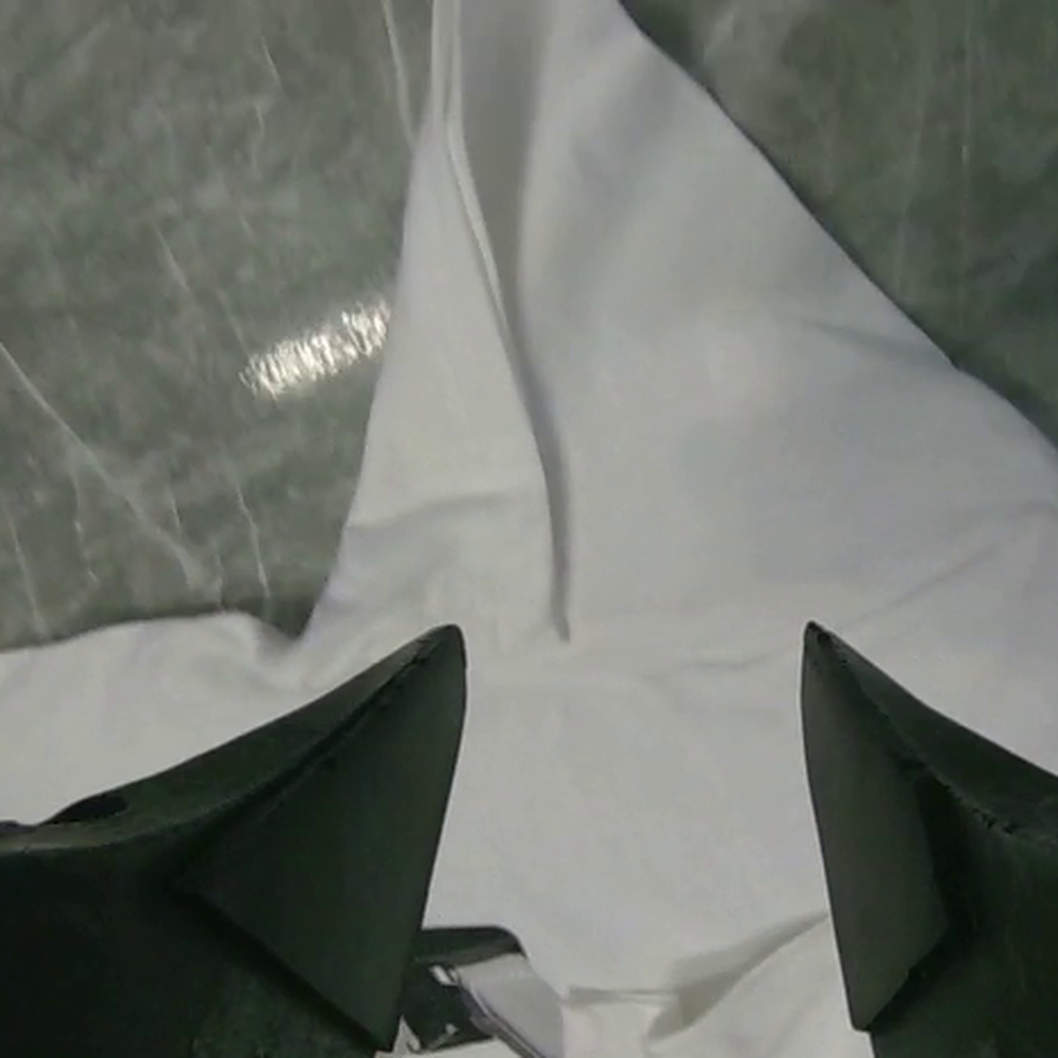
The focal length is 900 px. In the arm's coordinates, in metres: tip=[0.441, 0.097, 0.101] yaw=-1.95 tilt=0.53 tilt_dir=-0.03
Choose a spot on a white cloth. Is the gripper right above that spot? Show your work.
White cloth: pixel (666, 443)
Spot straight below the gripper: (710, 489)
Gap right in the image ≈ -0.011 m
Gap up in the image ≈ 0.011 m
Image right, in the arm's axes = (cos(yaw), sin(yaw)) = (cos(-1.95), sin(-1.95)) = (-0.370, -0.929)
Image up, in the arm's axes = (-sin(yaw), cos(yaw)) = (0.929, -0.370)
Move = gap right × image right + gap up × image up = -0.011 × (-0.370, -0.929) + 0.011 × (0.929, -0.370) = (0.014, 0.006) m
Target = tip + move = (0.441, 0.097) + (0.014, 0.006) = (0.455, 0.103) m
Length of the move = √(0.014² + 0.006²) = 0.015 m
Lined up (within 0.02 m)? 0.015 < 0.02, so yes
